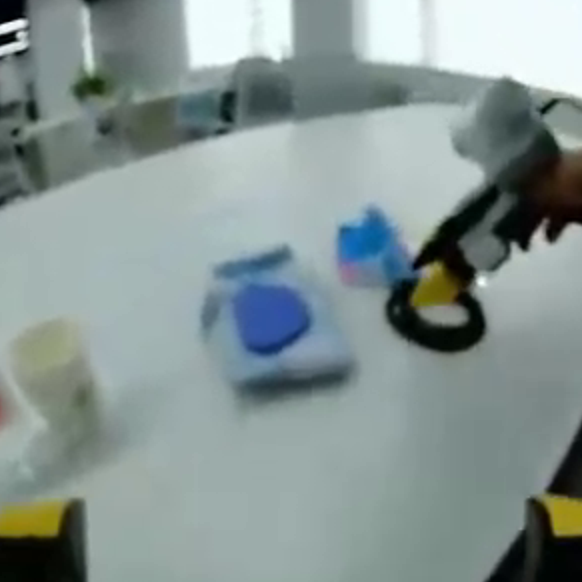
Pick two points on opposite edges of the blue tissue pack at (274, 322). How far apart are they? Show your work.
Physical size ≈ 12.7 cm
Edge pixels: (213, 350), (326, 299)
Apparent size = √((326 - 213)² + (350 - 299)²) = 124 px
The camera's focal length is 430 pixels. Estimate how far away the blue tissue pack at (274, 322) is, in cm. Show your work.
Distance = focal length · physical size / apparent size = 430 · 12.7 / 124 = 44.0 cm
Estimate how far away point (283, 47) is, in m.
3.037
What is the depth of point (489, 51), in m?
1.959
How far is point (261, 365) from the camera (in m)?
0.364
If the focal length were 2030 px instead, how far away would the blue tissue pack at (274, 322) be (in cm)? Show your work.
Distance = focal length · physical size / apparent size = 2030 · 12.7 / 124 = 207.9 cm
